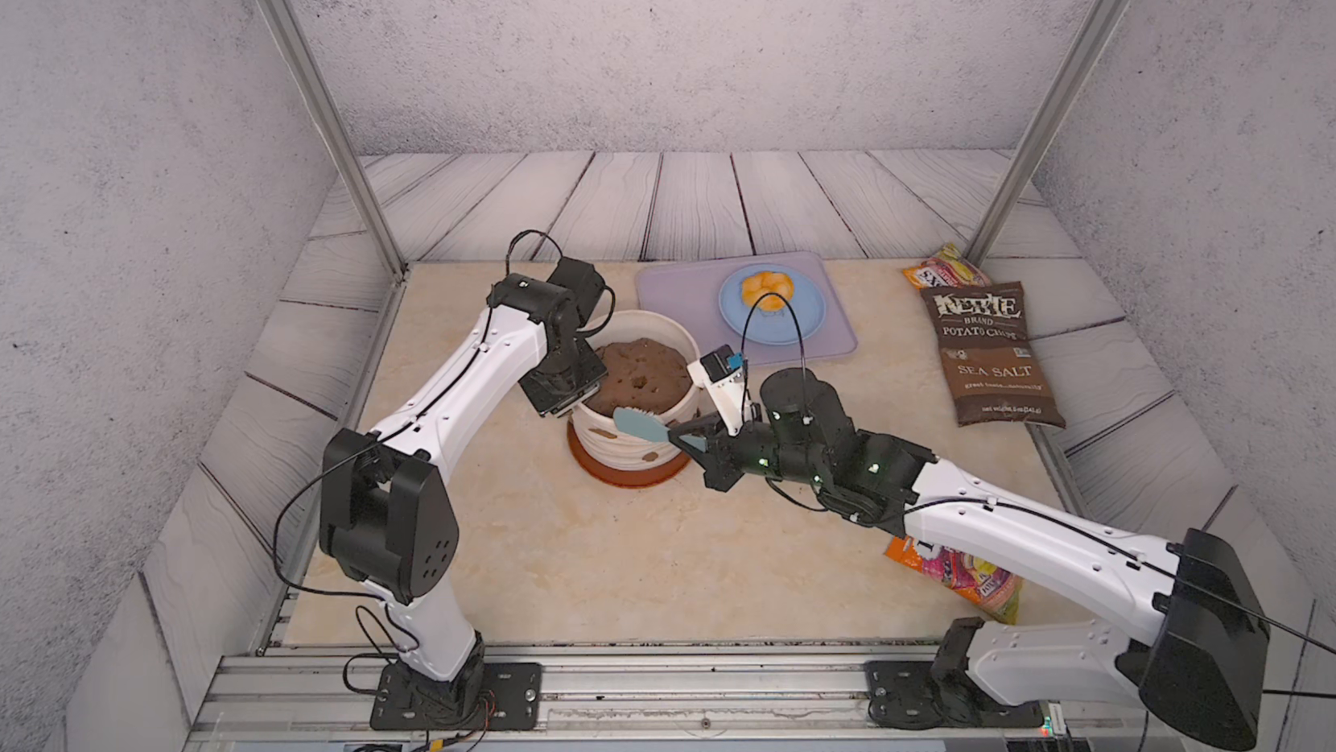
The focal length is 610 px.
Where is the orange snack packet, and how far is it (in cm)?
(946, 269), 117.3 cm
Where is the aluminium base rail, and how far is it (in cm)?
(616, 692), 76.0 cm
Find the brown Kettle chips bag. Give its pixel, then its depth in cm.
(992, 377), 102.8 cm
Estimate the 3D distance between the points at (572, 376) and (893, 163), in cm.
73.1
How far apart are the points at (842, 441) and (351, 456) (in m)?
0.427
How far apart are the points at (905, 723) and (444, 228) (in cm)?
108.0
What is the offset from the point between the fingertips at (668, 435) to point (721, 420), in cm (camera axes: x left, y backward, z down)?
-5.5, 7.8, -3.2
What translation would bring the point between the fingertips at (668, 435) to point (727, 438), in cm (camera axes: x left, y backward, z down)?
-6.1, 8.4, -1.4
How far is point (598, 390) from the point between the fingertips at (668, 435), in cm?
10.9
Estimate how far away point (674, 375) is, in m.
0.927
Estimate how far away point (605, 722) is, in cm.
73.5
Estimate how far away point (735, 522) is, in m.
0.891
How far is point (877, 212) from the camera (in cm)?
118.0
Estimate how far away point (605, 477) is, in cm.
91.7
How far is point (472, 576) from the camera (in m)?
0.849
